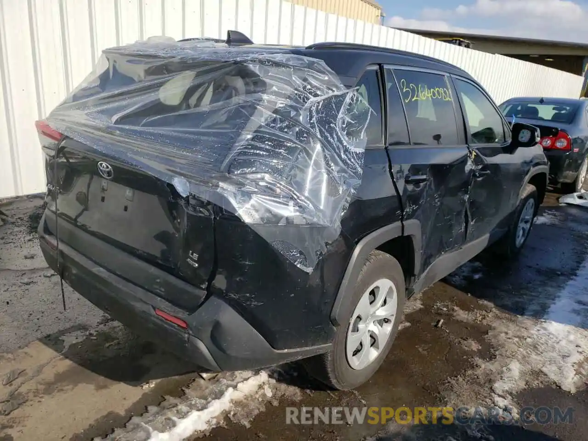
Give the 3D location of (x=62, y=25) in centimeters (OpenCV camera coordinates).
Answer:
(-250, -210, 486)

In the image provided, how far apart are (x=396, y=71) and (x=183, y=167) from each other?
58.5 inches

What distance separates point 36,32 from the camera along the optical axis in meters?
4.71

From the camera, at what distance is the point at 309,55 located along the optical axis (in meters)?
2.26

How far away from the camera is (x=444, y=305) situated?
3844mm

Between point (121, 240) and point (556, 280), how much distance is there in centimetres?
415

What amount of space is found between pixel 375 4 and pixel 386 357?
17.8 meters

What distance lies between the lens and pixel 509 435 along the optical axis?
2.45m

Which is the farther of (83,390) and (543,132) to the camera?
(543,132)

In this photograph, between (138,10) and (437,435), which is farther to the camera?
(138,10)

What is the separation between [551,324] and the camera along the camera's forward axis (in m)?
3.61

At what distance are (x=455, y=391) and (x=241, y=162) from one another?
6.61 feet

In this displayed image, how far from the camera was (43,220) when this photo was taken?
2.63 m

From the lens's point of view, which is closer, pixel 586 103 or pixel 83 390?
pixel 83 390

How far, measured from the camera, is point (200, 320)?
184cm

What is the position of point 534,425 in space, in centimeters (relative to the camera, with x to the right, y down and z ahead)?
(136, 116, 254)

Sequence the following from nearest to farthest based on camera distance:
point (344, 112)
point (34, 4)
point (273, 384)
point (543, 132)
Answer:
point (344, 112)
point (273, 384)
point (34, 4)
point (543, 132)

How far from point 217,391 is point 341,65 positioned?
189 cm

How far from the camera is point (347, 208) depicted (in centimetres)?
210

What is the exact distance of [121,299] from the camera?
2.08m

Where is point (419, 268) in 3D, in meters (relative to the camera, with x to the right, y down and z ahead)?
(0.79, 0.30, 2.84)

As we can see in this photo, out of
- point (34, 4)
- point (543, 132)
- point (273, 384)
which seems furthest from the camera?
point (543, 132)

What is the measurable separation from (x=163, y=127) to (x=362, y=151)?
0.95 m
